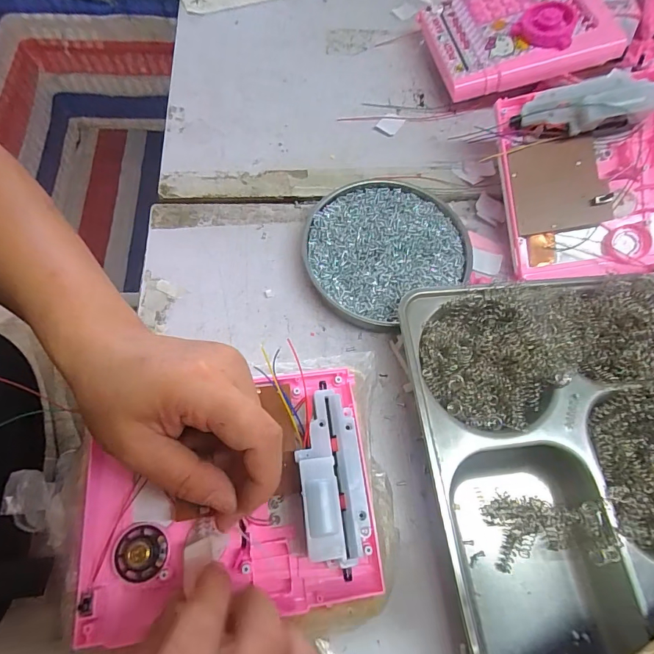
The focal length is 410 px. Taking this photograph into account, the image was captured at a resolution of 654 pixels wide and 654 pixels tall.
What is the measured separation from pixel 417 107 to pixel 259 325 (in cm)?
28.3

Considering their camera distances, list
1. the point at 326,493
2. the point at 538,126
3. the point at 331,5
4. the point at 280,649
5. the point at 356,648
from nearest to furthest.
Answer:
the point at 280,649 → the point at 326,493 → the point at 356,648 → the point at 538,126 → the point at 331,5

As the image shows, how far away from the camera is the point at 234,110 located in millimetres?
408

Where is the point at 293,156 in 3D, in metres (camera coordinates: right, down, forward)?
(-0.032, -0.163, 0.393)

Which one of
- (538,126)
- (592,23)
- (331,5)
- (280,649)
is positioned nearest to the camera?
(280,649)

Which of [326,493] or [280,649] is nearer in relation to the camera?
[280,649]

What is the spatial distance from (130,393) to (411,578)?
213mm

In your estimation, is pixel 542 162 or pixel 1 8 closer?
pixel 542 162

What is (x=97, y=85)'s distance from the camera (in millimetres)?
1115

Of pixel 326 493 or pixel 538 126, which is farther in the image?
pixel 538 126

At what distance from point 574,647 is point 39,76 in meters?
1.51

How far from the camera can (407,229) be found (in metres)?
0.35

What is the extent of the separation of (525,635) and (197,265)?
348 mm

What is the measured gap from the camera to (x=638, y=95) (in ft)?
1.00

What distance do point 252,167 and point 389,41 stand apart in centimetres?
24.0

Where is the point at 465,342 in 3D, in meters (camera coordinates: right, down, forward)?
(0.098, 0.011, 0.290)

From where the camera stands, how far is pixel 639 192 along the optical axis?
33.8 cm

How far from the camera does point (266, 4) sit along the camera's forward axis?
47.4 centimetres

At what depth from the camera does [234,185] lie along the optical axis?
37.1 cm

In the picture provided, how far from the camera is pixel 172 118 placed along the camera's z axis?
39.7 cm

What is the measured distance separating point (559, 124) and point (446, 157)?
0.318 ft

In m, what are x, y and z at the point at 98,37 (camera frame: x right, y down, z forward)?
(-0.561, -0.709, 1.008)

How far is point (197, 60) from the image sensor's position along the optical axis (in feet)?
1.44
